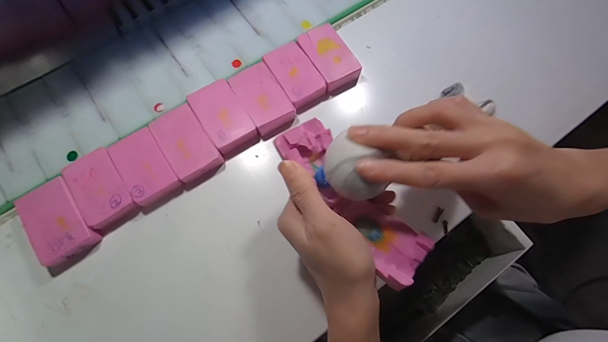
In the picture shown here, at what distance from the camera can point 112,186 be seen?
266 mm

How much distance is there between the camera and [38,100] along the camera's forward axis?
0.302 metres

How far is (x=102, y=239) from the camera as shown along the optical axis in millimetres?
270

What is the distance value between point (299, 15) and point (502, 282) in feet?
1.453

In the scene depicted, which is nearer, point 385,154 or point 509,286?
point 385,154

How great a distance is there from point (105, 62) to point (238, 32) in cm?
15.0

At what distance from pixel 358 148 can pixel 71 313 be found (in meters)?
0.287

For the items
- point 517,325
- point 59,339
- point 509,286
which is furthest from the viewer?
point 509,286

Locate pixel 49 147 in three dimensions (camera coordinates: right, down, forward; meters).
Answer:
(-0.255, -0.023, 0.287)

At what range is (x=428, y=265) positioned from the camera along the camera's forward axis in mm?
346

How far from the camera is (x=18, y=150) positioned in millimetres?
285

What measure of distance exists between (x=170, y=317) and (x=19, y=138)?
0.782 feet

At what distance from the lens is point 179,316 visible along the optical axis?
0.255m

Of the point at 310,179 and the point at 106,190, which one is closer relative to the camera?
the point at 310,179

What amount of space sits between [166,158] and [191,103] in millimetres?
61

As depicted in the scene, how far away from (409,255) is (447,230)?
96 millimetres

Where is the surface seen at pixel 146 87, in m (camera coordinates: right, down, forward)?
(-0.170, -0.090, 0.309)

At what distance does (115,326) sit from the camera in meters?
0.250

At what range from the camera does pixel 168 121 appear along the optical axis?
287mm

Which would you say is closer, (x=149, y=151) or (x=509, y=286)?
(x=149, y=151)

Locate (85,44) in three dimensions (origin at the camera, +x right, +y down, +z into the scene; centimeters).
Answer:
(-25.5, -14.8, 33.3)

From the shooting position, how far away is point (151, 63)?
0.317m

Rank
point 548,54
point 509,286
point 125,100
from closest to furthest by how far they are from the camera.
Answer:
point 125,100, point 509,286, point 548,54
